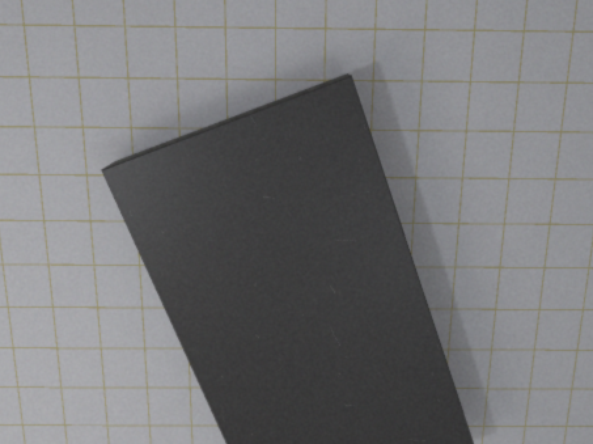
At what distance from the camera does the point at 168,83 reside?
15.42 inches

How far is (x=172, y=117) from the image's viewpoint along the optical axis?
39.6 centimetres

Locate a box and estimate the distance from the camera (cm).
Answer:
(295, 296), 39.1 cm

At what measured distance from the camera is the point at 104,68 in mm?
389

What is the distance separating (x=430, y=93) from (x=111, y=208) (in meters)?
0.200

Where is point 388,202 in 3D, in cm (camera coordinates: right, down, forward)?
(5.1, -1.1, 37.8)

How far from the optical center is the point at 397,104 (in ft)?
1.297

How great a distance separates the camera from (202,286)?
15.32 inches

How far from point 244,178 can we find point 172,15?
0.328ft

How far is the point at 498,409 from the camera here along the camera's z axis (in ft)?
1.457

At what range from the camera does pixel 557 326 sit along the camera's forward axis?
430 millimetres

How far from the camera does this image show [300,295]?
0.391 metres

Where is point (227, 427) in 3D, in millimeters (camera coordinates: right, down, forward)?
(-43, 127, 412)
